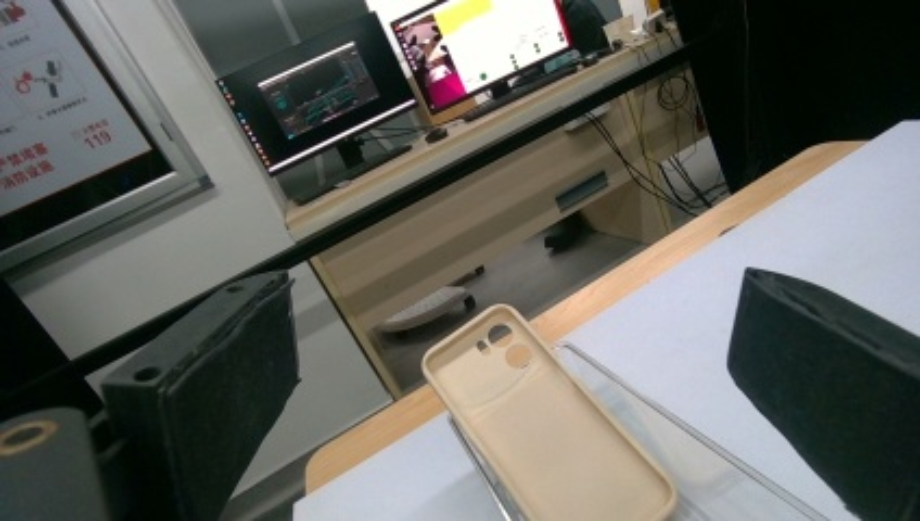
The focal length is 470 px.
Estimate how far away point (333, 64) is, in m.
1.66
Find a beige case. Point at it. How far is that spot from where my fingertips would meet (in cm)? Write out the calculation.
Where the fingertips would meet: pixel (501, 291), depth ≈ 11.4 cm
Beige case: pixel (576, 472), depth ≈ 28.5 cm
Ahead = object depth - fingertip depth = 28.5 - 11.4 = 17.1 cm
Right of the fingertips ≈ 6.0 cm
Down from the fingertips ≈ 12.1 cm
Straight-line distance = √(ahead² + right² + down²) = √(17.1² + 6.0² + 12.1²) = 21.8 cm
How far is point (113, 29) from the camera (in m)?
1.11
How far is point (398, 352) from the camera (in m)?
1.98
